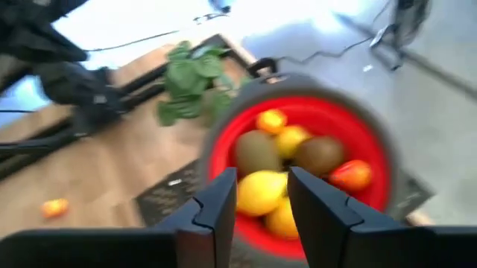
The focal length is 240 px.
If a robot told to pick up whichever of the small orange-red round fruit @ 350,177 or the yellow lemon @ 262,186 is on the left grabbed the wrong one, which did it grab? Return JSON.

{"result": "the small orange-red round fruit"}

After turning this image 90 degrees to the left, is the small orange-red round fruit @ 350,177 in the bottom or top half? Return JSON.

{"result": "top"}

